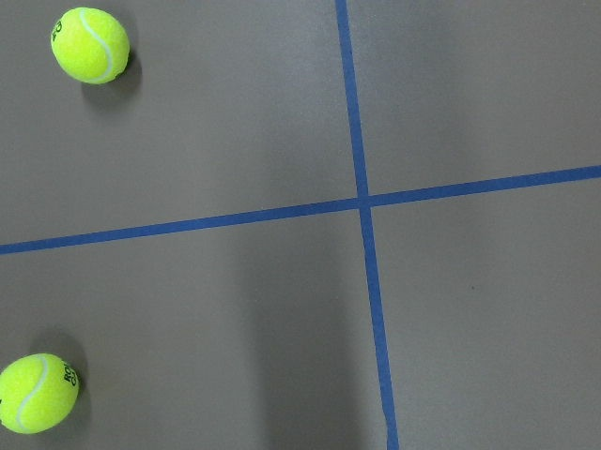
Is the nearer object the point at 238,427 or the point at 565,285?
the point at 565,285

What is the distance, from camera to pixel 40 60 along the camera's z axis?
1.514 ft

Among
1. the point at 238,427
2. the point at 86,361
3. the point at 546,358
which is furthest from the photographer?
the point at 86,361

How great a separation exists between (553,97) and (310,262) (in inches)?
9.84

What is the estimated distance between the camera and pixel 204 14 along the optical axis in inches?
16.87

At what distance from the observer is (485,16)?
37.8cm

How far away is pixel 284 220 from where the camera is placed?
399 mm

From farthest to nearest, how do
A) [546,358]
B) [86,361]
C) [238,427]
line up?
[86,361] > [238,427] > [546,358]

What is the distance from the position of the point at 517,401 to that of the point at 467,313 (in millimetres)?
80

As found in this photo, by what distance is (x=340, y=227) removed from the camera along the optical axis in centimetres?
38.9

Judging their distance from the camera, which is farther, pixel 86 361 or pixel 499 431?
pixel 86 361

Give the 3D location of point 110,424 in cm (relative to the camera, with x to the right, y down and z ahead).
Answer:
(-18.3, 19.4, 41.6)

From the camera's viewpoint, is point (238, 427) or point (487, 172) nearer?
point (487, 172)

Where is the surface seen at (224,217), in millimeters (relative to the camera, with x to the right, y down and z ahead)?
(-72, -5, 410)

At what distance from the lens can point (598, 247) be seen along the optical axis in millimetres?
349

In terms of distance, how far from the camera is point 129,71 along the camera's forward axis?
44.0cm

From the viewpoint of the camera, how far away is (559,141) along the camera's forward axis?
0.360 m

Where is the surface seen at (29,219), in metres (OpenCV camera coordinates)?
(-0.282, -0.004, 0.450)

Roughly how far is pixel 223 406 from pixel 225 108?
0.280 metres

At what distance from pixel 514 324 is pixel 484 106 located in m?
0.186

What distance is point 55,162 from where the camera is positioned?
449mm

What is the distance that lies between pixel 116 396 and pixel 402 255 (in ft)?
0.992

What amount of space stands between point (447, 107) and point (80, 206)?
1.205ft
